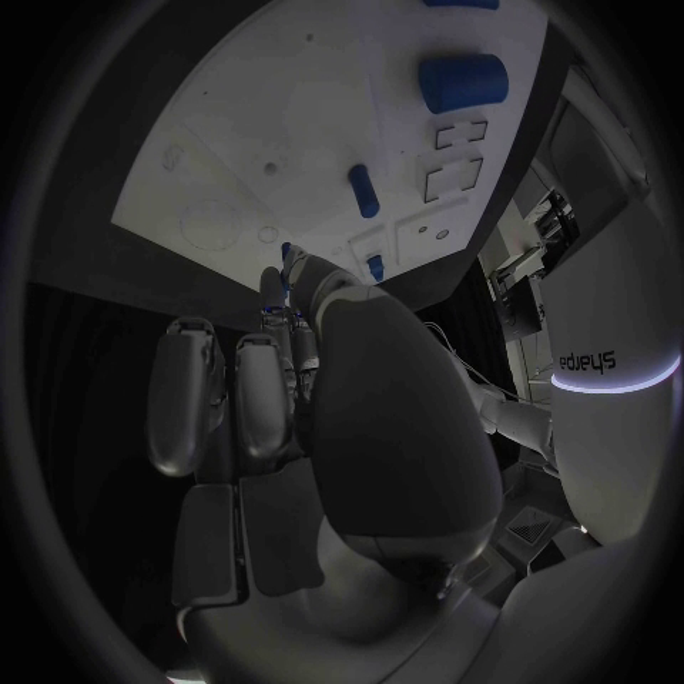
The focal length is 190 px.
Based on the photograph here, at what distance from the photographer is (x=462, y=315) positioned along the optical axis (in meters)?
1.133

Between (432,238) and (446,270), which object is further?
(446,270)

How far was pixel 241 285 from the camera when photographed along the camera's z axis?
0.268 metres

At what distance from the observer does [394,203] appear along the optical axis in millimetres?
196

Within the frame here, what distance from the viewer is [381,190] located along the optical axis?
0.173m

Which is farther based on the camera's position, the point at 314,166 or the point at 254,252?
the point at 254,252

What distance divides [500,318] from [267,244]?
1554mm

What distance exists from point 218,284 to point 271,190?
16.0 cm

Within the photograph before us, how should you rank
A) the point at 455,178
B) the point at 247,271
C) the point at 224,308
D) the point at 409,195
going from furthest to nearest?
1. the point at 224,308
2. the point at 247,271
3. the point at 409,195
4. the point at 455,178

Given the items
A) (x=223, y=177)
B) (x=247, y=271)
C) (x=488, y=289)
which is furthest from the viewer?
(x=488, y=289)

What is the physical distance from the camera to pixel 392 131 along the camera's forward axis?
11.6 centimetres

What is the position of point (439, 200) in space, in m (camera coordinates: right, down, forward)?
(0.133, -0.146, 0.202)

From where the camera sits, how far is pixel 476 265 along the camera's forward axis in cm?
110.8

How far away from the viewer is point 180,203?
0.117 m

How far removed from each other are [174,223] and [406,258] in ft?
1.107

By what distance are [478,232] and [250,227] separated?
390 mm

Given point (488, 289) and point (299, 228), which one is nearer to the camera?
point (299, 228)

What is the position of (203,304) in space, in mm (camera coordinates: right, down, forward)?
(-219, -49, 269)

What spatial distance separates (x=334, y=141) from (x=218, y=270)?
189mm

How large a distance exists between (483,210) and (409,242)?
0.142 m

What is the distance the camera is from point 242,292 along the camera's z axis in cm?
28.5

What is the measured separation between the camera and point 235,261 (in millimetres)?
215

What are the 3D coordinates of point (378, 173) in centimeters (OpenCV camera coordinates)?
(3.9, -12.5, 15.1)
